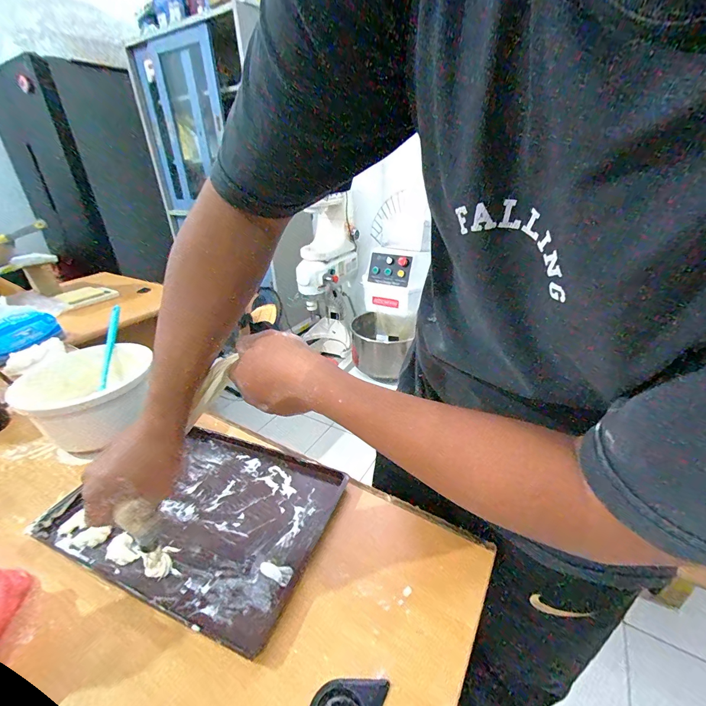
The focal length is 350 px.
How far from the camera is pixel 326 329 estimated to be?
2.097m

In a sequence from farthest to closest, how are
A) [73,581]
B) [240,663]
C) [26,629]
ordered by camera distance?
1. [73,581]
2. [26,629]
3. [240,663]

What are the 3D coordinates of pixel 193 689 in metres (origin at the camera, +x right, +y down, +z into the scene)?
(-0.155, 0.327, 0.336)

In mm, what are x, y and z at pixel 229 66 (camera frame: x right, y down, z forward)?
(-701, -1621, 1958)

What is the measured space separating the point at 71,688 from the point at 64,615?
0.082 meters

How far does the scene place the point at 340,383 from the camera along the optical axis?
29.3 cm

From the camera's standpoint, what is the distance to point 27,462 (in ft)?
1.951

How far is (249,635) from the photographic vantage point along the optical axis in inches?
14.30

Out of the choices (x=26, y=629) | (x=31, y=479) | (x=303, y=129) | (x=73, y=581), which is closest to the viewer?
(x=303, y=129)

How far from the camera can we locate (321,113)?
0.973ft

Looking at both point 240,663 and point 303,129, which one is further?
point 240,663

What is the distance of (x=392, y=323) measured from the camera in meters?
1.527

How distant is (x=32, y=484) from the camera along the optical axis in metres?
0.552

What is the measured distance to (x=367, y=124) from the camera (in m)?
0.316

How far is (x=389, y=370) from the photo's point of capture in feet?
5.255

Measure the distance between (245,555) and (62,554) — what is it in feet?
0.789

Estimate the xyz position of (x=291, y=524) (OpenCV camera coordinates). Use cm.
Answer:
(-8.4, 23.4, 47.1)

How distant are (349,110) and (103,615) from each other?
0.583 m

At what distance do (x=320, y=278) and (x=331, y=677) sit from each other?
5.258 ft

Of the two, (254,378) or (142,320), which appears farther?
(142,320)

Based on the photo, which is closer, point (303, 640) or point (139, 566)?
point (303, 640)

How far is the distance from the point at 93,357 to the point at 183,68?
2.118 metres

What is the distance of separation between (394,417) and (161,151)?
2639 mm
